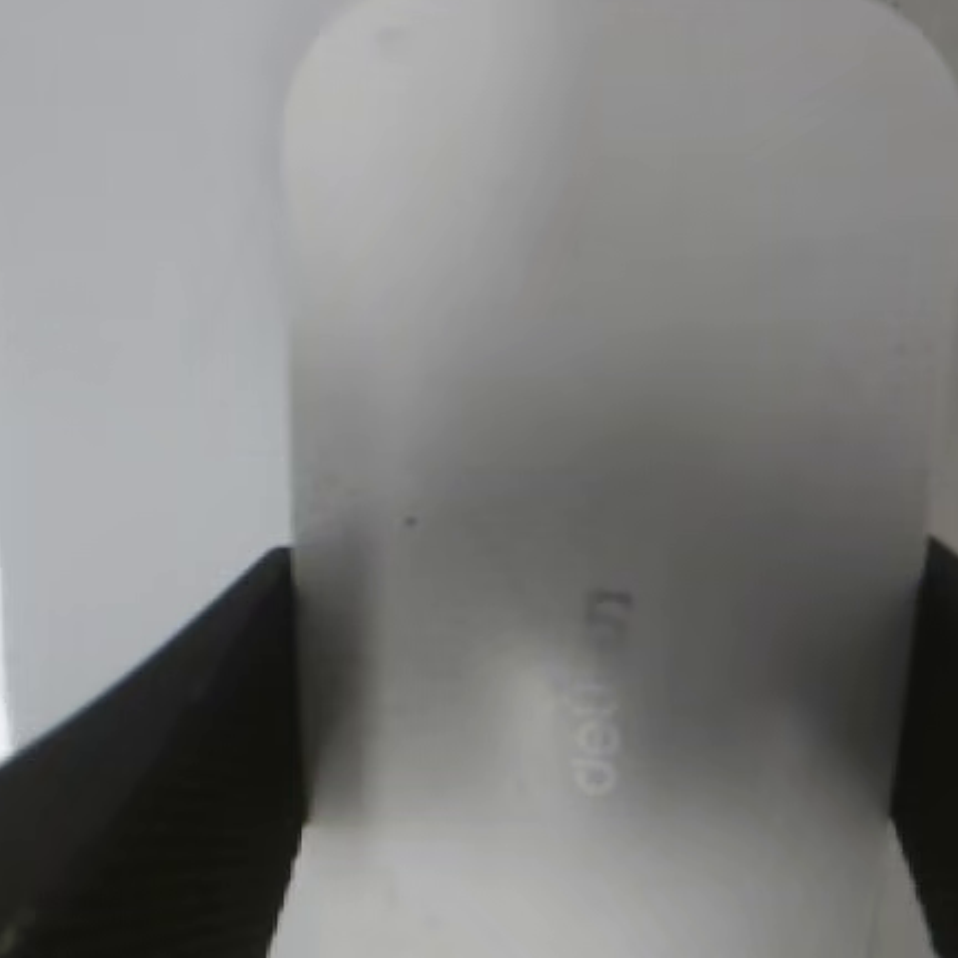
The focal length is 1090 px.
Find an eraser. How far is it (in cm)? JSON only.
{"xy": [617, 384], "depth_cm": 10.8}
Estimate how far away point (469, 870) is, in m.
0.117
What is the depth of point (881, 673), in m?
0.108
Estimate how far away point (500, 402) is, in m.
0.109
